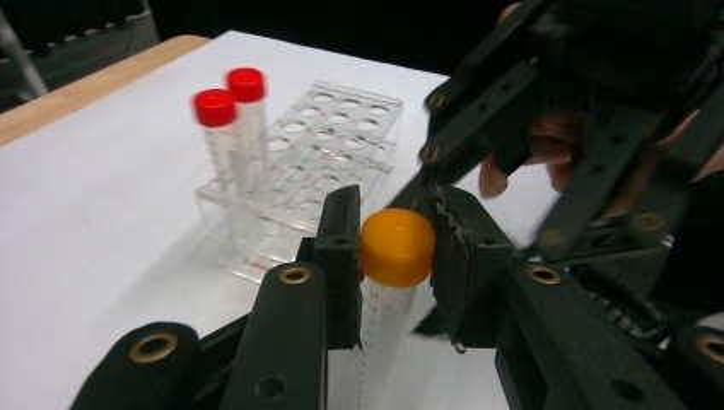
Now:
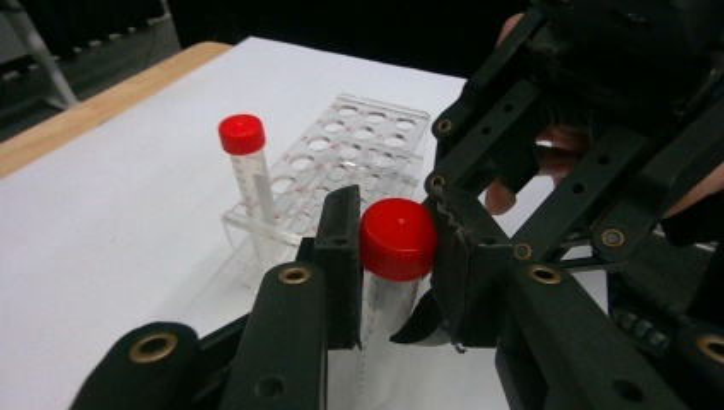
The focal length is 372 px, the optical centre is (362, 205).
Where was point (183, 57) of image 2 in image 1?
[161, 48]
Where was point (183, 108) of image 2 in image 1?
[160, 97]
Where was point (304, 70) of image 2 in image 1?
[283, 63]
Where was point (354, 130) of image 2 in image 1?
[329, 115]
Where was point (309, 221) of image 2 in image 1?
[282, 196]
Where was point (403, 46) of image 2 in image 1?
[384, 45]
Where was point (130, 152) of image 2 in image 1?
[105, 139]
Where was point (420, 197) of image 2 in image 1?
[395, 183]
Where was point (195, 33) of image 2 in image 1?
[175, 27]
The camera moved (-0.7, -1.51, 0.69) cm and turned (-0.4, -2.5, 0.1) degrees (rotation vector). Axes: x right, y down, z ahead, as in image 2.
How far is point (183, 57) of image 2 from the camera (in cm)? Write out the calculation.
Same point in image 1: (161, 48)
Lens distortion: small
Corrected for the turn = (161, 48) rotated by (0.4, 2.5, -0.1) degrees = (181, 49)
Shift in y = 49 - 57 = -8 px, too small to triangulate
Depth: about 56.8 cm
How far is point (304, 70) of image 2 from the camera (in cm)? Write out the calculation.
Same point in image 1: (283, 63)
Lens distortion: small
Corrected for the turn = (283, 63) rotated by (0.4, 2.5, -0.1) degrees = (299, 61)
Shift in y = 61 - 70 = -9 px, too small to triangulate
Depth: about 49.4 cm
